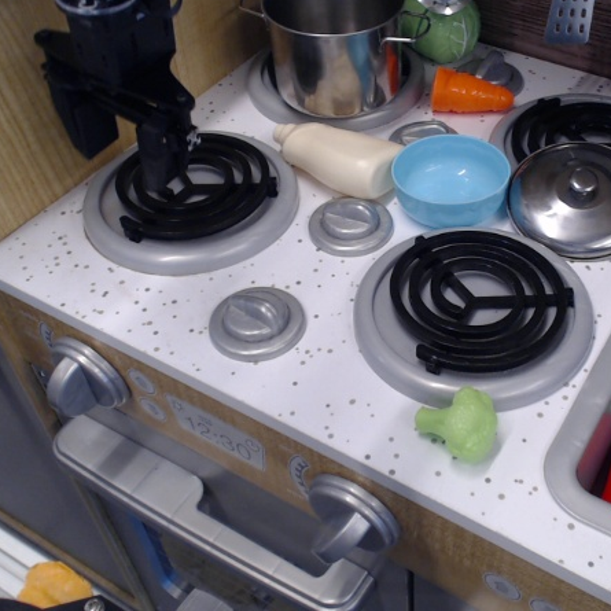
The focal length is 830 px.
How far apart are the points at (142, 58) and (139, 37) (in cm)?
1.2
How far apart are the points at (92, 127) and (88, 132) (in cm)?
0.4
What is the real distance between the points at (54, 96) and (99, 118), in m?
0.030
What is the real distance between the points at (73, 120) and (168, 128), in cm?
6.5
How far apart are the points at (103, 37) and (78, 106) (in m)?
0.067
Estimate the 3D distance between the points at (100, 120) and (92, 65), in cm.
6.1
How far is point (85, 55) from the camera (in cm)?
41.7
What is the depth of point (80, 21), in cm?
40.2
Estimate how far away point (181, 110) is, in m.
0.417
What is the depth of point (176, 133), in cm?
43.3
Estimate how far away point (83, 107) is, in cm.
45.8
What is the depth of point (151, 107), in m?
0.441
